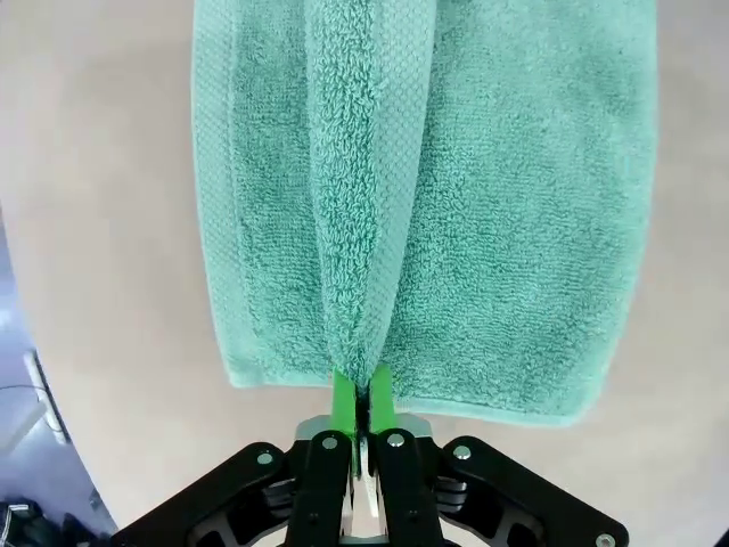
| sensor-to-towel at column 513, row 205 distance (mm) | 142 |
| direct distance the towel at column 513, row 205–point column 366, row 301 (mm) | 64 |
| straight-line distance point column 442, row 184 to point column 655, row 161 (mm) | 95 |
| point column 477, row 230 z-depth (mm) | 146 |
